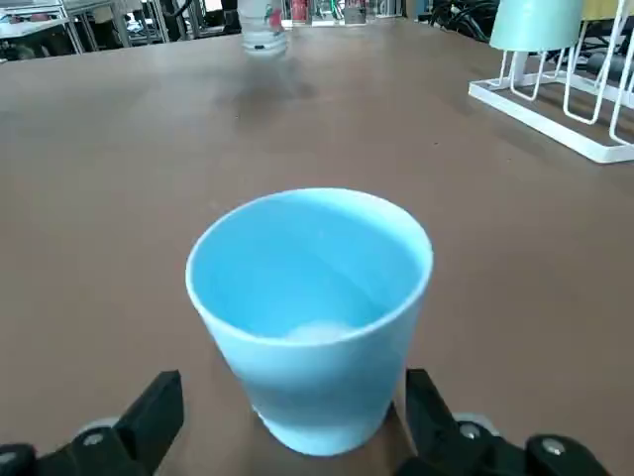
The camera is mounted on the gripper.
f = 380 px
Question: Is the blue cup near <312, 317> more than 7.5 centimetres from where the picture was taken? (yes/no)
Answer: yes

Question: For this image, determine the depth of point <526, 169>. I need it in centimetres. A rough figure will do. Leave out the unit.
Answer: 33

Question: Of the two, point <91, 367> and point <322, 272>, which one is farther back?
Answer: point <91, 367>

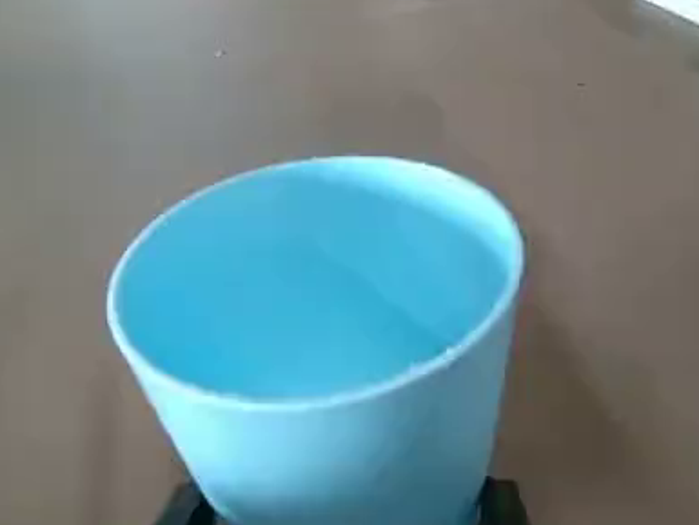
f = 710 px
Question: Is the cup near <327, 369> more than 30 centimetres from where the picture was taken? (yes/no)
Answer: no

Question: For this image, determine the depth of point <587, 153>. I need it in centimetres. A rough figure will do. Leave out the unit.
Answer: 32

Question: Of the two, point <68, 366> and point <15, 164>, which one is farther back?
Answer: point <15, 164>

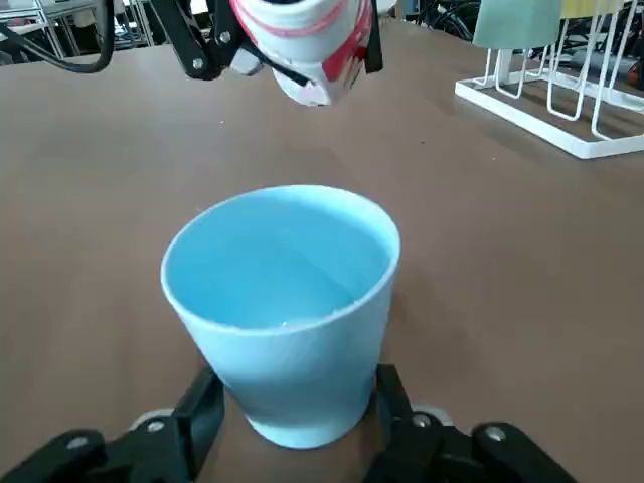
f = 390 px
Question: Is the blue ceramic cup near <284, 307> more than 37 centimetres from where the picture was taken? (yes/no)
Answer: no

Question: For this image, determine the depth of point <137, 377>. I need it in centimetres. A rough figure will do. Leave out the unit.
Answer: 19

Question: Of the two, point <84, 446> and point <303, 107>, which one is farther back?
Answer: point <303, 107>

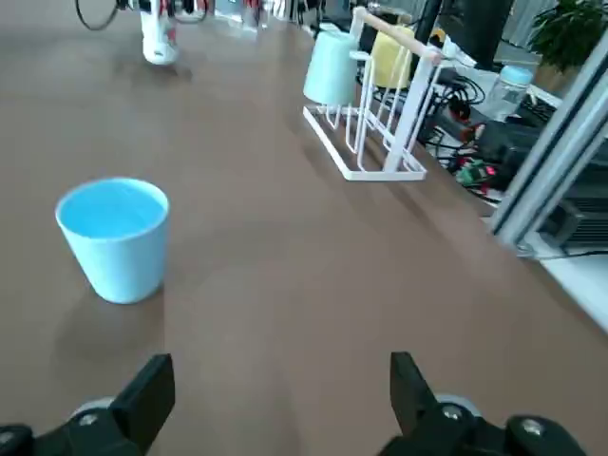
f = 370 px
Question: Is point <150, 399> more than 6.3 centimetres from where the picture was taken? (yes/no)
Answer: yes

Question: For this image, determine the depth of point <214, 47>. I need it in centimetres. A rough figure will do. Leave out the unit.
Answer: 87

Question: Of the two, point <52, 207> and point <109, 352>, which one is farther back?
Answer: point <52, 207>

